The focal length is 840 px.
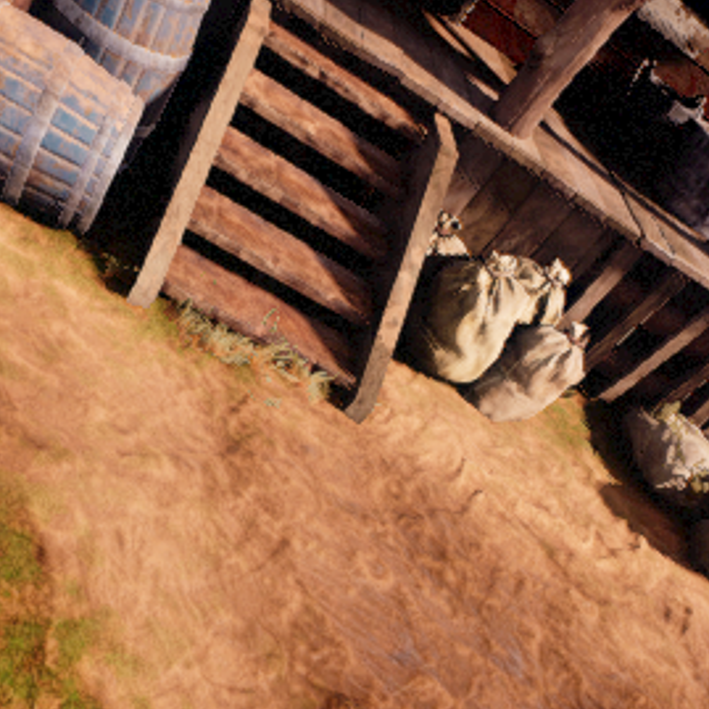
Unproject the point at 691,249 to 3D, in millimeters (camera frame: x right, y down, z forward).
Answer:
(2023, -569, 6122)

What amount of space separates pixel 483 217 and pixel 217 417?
2678mm

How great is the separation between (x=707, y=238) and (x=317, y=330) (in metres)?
3.48

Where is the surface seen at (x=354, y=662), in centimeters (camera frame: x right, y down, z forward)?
(0, 113, 301)

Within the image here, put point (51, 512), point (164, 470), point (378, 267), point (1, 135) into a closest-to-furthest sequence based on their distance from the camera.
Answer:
point (51, 512) < point (164, 470) < point (1, 135) < point (378, 267)

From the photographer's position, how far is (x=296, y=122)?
15.1ft

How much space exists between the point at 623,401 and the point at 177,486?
432cm

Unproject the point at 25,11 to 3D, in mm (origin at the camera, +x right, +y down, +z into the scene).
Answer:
(-1477, -1480, 3883)

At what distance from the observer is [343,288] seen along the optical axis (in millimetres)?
4415

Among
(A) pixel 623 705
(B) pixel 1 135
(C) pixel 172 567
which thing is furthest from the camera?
(A) pixel 623 705

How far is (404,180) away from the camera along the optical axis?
16.2 ft

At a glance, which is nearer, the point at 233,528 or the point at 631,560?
the point at 233,528

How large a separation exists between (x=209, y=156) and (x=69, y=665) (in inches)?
99.1

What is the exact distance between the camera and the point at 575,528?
484 centimetres

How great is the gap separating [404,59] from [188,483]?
3.07 metres

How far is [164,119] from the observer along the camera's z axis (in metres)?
5.13

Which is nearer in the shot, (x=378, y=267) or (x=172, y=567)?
(x=172, y=567)

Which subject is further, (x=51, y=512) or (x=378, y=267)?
(x=378, y=267)

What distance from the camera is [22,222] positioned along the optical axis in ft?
11.8

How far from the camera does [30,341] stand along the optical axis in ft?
9.96

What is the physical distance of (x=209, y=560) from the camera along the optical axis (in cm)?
287

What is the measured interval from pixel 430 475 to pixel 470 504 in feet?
0.79

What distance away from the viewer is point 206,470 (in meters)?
3.17
